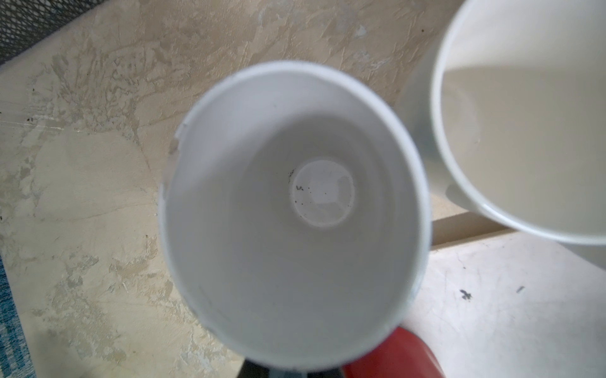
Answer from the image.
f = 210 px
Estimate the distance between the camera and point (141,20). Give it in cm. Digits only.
17.8
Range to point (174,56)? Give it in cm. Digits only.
17.7
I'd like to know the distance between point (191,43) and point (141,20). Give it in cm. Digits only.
5.0
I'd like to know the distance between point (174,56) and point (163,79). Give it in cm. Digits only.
2.0
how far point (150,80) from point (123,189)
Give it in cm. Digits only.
10.3
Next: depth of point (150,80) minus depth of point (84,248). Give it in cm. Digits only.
-4.9
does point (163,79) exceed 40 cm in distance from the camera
No
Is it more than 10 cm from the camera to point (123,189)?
Yes
